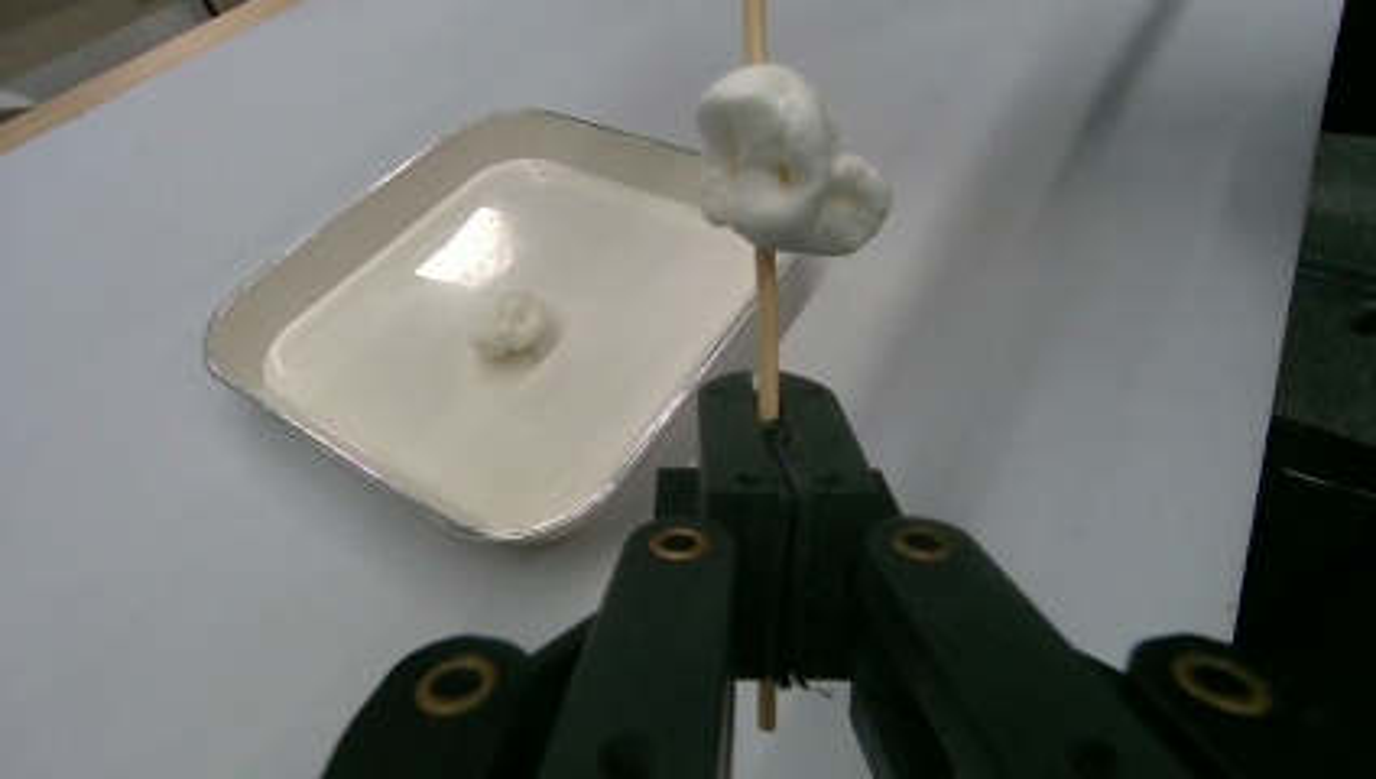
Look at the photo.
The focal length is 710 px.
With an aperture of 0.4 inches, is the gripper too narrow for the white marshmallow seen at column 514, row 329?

Yes.

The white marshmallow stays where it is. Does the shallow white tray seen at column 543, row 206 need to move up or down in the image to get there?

Down.

